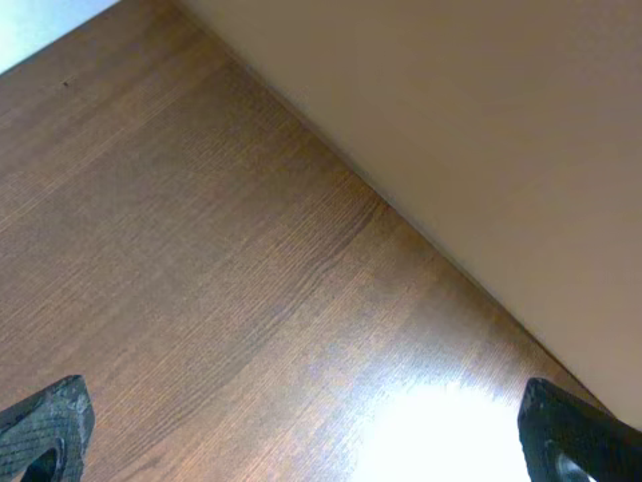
Input: What is the distance between the camera and point (483, 390)?
Output: 19.9 inches
Input: How far is point (563, 343) from point (24, 44)?
Output: 27.5 inches
Input: For this image, is point (169, 326) less than 10 inches away from the camera? (yes/no)
Output: no
Input: If you stretched a string from point (483, 390) straight to point (96, 28), how long would it be?
Output: 24.9 inches
Input: Give me the range from the camera to point (514, 439).
Output: 19.6 inches
